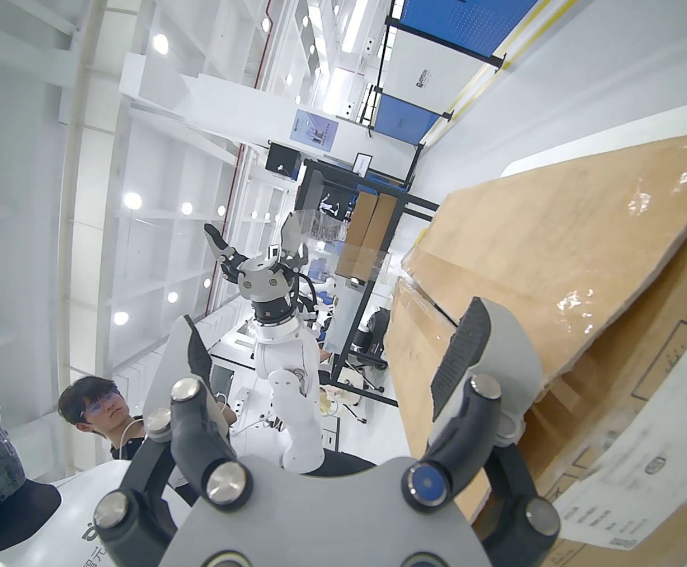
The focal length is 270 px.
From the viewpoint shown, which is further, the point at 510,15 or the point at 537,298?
the point at 510,15

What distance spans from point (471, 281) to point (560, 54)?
213.5cm

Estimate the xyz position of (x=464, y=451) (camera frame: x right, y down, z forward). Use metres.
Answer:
(0.028, 0.038, 0.061)

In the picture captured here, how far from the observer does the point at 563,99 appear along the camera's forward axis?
127.1 centimetres

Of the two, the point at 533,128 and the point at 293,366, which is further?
the point at 533,128

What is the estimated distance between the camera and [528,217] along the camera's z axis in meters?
0.173

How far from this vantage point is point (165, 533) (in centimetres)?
6.1

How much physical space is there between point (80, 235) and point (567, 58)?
16.041 ft

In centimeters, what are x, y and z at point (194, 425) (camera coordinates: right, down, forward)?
(-3.8, 3.6, 6.8)

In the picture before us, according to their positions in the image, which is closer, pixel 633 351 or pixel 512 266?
pixel 633 351

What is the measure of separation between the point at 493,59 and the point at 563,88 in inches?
51.06

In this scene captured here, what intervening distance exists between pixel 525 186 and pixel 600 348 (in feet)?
0.423

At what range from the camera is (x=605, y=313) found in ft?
0.321

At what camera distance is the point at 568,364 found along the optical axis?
0.344 ft

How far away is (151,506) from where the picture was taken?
63 mm

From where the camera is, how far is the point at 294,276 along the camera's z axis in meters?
0.386

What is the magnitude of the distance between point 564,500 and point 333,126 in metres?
4.320

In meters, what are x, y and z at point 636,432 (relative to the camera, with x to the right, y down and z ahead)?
(0.117, 0.060, 0.099)

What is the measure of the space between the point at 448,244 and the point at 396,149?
4020 millimetres

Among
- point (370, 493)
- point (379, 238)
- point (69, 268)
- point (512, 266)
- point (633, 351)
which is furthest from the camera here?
point (69, 268)

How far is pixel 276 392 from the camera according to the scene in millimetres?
448

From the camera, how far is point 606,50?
3.506ft

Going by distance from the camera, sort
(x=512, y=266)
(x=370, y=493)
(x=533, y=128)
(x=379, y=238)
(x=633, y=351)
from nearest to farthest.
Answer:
1. (x=370, y=493)
2. (x=633, y=351)
3. (x=512, y=266)
4. (x=379, y=238)
5. (x=533, y=128)
